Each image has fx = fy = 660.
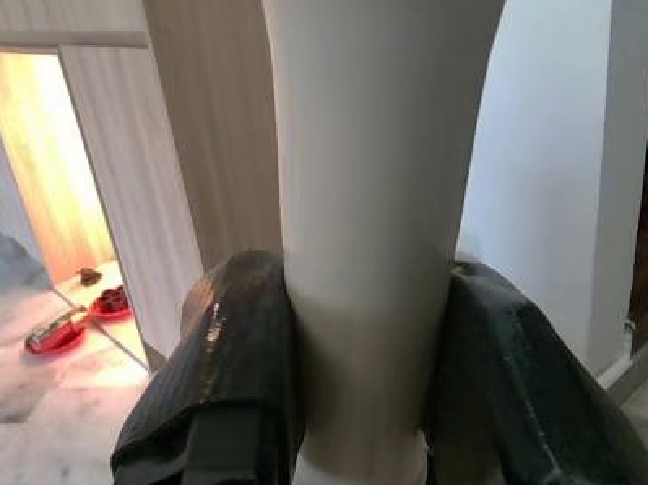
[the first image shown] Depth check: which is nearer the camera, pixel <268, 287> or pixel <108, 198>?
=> Pixel <268, 287>
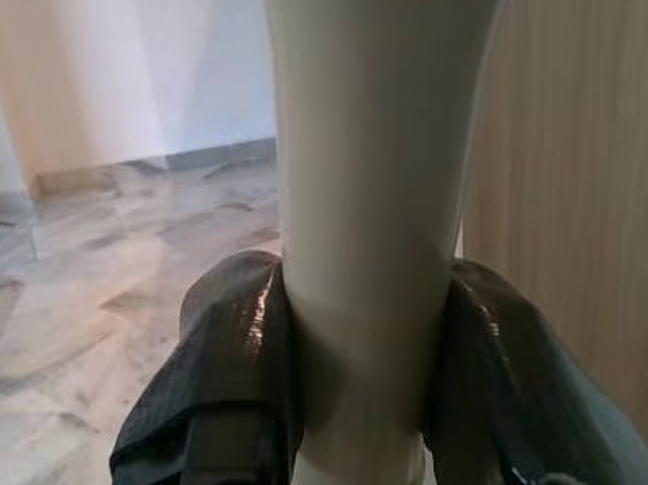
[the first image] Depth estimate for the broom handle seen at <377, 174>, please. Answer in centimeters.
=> Approx. 6.8cm
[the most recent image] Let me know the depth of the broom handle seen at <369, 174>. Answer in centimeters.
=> Approx. 6.7cm
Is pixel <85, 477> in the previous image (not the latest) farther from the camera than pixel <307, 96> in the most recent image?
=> Yes
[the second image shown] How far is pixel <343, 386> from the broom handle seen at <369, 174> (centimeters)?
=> Approx. 3.0cm
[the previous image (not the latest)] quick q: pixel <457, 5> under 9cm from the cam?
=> Yes
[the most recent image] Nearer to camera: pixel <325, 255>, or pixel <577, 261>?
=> Pixel <325, 255>
